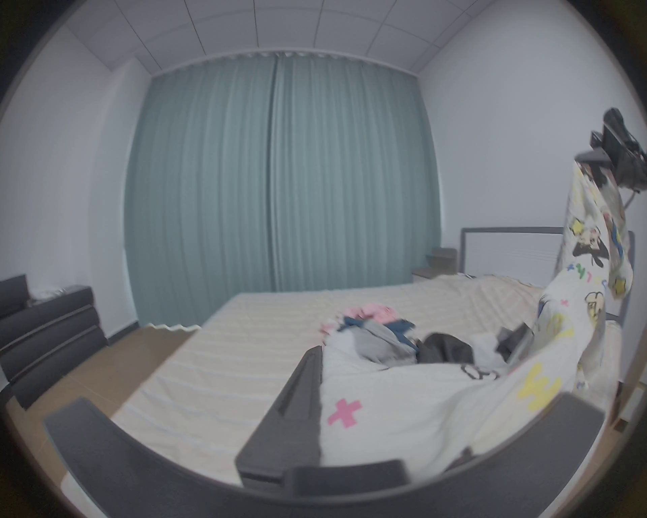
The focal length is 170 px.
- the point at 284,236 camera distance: 56.2 inches
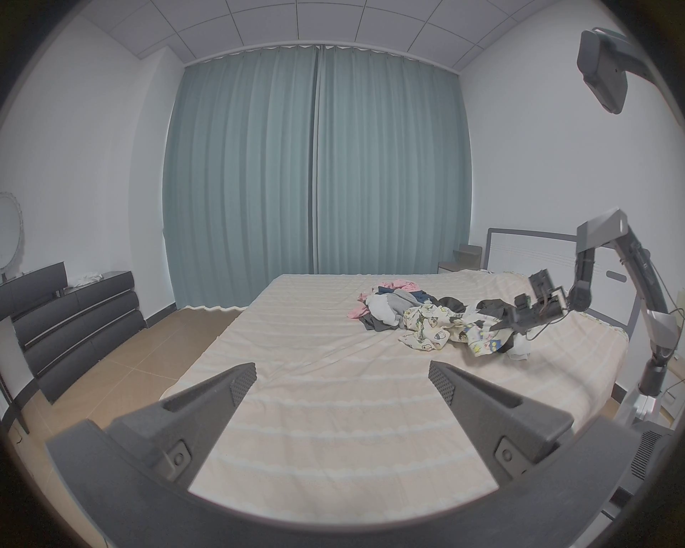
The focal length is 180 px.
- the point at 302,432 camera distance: 11.0 inches
